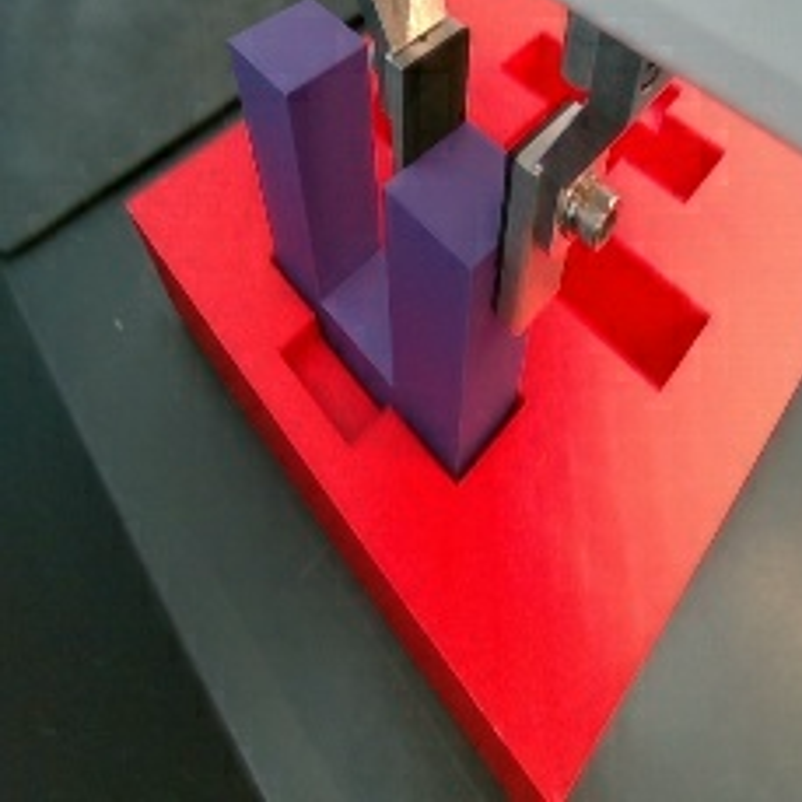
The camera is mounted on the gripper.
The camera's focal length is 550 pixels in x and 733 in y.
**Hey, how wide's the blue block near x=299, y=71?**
Approximately 3.8 centimeters.

